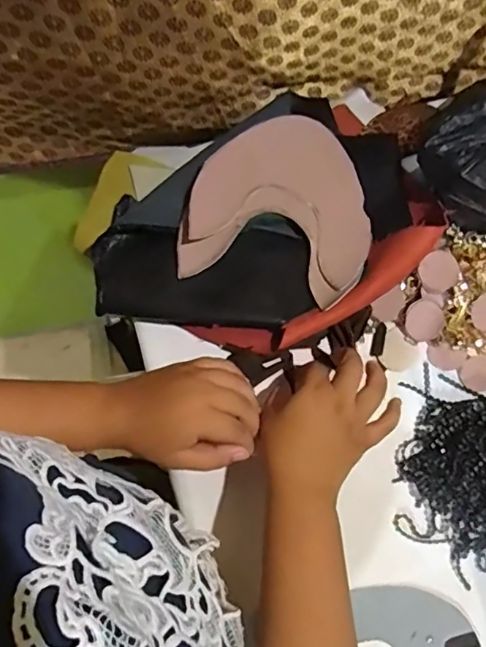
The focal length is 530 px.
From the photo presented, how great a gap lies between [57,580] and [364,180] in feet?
1.410

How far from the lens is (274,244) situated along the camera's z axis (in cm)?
48.5

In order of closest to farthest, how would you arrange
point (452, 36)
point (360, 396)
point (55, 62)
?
1. point (360, 396)
2. point (55, 62)
3. point (452, 36)

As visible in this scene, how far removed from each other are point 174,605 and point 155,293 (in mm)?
269

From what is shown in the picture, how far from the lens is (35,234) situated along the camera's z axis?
862mm

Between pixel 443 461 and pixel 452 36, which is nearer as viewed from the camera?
pixel 443 461

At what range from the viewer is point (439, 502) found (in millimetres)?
430

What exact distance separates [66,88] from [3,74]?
5.0 centimetres

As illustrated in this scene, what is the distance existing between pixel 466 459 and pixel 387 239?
0.646 ft

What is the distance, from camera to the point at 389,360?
0.470 meters

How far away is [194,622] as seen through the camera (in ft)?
0.860

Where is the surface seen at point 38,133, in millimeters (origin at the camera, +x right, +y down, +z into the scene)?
(-217, -202, 575)

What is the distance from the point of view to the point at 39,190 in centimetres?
75.9

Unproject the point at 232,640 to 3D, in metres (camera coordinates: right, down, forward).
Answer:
(-0.006, 0.180, 0.291)

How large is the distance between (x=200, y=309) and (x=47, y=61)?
23.9 cm

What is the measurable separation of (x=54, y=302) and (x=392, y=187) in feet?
2.659

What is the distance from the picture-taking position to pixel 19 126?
0.559 meters

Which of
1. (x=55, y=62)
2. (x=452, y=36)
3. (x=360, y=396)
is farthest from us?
(x=452, y=36)

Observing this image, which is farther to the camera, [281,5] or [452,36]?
[452,36]

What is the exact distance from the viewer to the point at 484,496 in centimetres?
42.2

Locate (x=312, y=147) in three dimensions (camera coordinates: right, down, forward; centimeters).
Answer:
(6.5, -16.4, 50.0)

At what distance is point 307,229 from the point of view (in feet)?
1.560

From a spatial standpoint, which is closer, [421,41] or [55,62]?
[55,62]
